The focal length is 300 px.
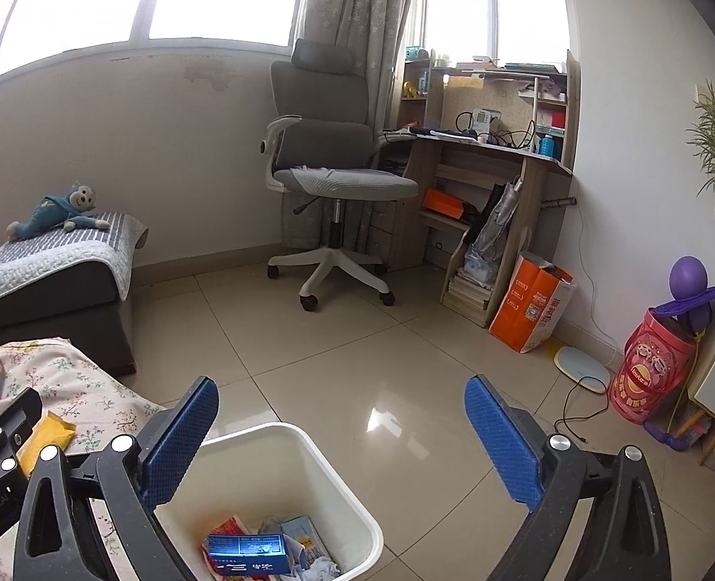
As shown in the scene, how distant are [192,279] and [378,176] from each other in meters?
0.917

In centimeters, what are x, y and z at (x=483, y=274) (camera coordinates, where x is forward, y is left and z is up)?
(114.9, -50.6, 6.4)

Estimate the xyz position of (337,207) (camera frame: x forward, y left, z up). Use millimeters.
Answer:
(1236, 82, 347)

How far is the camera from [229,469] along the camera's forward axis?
0.320m

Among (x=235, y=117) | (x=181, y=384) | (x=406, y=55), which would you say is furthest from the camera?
(x=406, y=55)

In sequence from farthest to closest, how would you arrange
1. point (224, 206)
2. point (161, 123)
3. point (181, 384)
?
point (224, 206) > point (161, 123) > point (181, 384)

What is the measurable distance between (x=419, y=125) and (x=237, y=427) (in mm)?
1666

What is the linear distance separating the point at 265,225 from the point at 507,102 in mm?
1378

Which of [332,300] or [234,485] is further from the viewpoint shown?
[332,300]

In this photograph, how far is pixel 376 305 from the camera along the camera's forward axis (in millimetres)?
1229

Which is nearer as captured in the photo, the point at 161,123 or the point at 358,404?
the point at 358,404

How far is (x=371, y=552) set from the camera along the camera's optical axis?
21.5cm

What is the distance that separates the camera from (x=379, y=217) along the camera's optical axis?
151.2 cm

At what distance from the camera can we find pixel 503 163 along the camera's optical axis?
122.8 centimetres

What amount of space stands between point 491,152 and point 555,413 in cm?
101.3

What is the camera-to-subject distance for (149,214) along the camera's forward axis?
1.041 metres

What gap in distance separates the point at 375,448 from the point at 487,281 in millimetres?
807

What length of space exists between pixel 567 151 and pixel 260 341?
138.8 cm

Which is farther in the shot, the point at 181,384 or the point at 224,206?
the point at 224,206

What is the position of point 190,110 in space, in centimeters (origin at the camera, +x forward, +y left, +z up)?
(96.0, 67.8, 75.3)

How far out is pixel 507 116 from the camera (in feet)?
3.940

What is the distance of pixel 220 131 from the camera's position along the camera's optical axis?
108.9cm

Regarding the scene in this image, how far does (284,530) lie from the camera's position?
1.174ft
